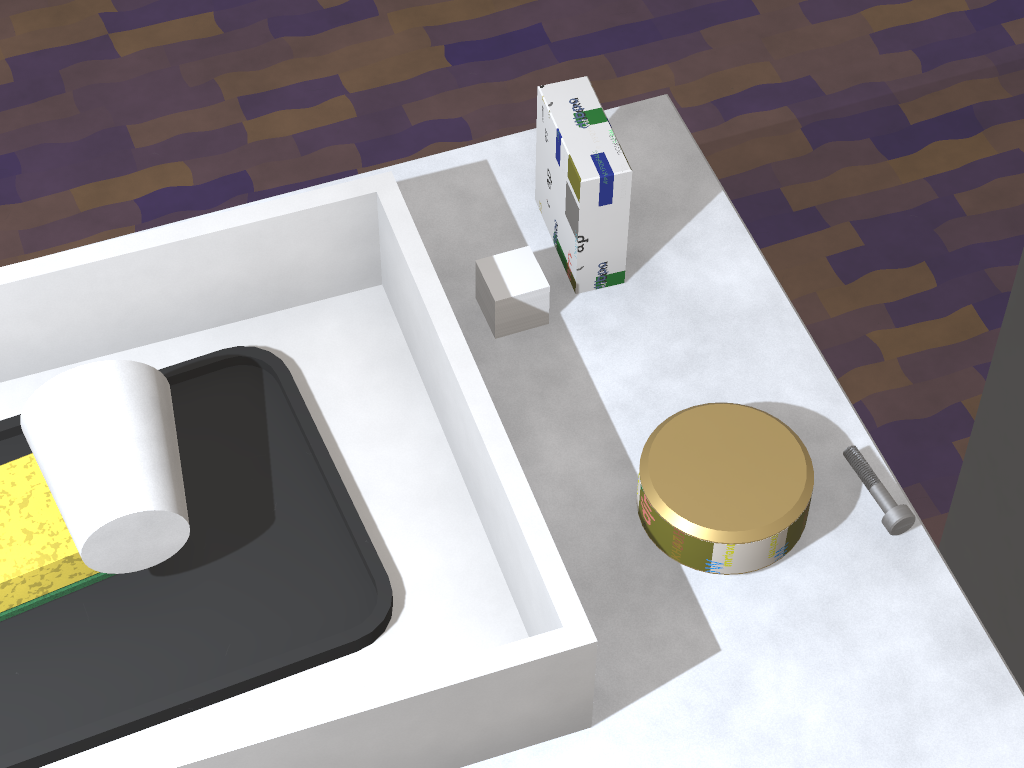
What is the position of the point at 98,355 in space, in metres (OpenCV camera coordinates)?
(-0.216, -0.015, 1.138)

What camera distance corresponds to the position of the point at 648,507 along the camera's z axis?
1054 millimetres

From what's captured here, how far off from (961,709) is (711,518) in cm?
14.6

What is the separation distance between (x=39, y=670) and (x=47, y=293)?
0.19 metres

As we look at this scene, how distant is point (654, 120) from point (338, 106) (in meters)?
1.08

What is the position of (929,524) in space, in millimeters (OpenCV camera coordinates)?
(375, 126, 1960)

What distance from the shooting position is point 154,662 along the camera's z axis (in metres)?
1.02

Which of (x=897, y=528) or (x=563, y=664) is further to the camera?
(x=897, y=528)

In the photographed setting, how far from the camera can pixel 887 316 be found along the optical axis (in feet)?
6.93

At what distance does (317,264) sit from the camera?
1142mm

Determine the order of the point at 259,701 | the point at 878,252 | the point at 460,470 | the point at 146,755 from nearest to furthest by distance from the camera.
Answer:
1. the point at 146,755
2. the point at 259,701
3. the point at 460,470
4. the point at 878,252

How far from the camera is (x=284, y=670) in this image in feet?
3.33

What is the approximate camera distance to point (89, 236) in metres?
2.17

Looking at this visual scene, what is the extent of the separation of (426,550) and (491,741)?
0.386ft

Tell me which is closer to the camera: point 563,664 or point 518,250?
point 563,664

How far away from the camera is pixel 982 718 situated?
101.2 cm

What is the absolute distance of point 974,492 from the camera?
1.74m
